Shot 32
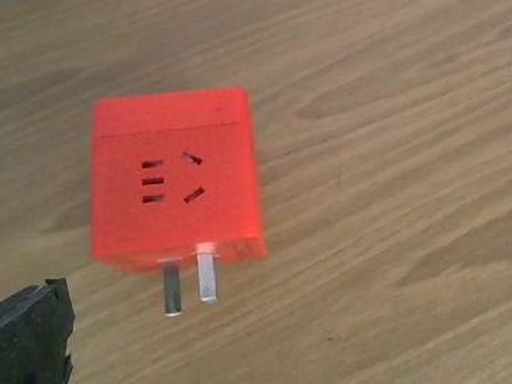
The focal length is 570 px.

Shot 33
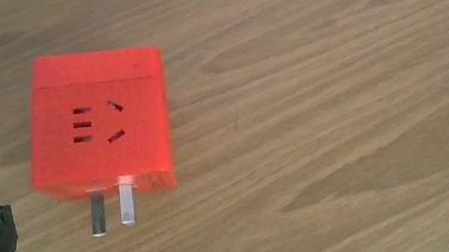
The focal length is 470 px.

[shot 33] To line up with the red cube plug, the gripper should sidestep left.
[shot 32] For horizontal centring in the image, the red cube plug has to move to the right.
